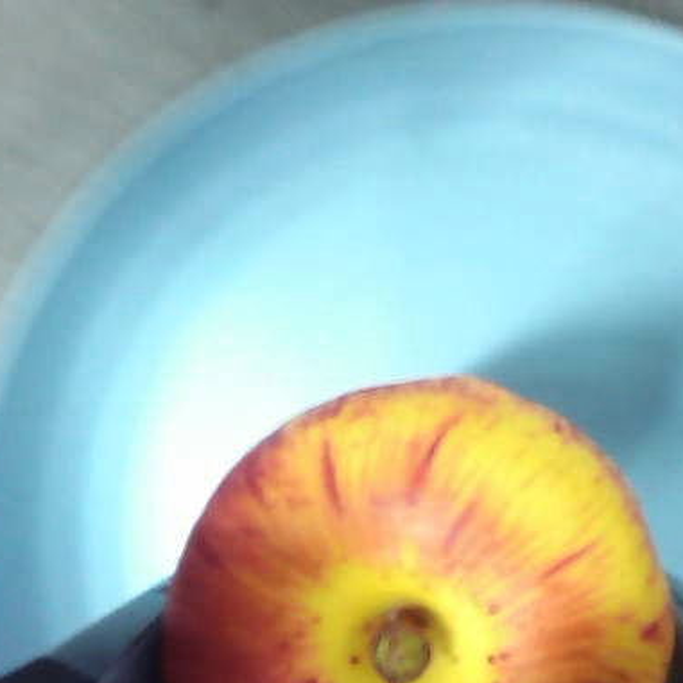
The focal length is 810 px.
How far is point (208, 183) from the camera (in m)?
0.166
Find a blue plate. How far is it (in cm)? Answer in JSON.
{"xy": [570, 205], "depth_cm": 16.7}
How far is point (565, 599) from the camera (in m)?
0.095
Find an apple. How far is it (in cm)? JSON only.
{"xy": [418, 601], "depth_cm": 9.7}
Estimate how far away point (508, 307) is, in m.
0.170
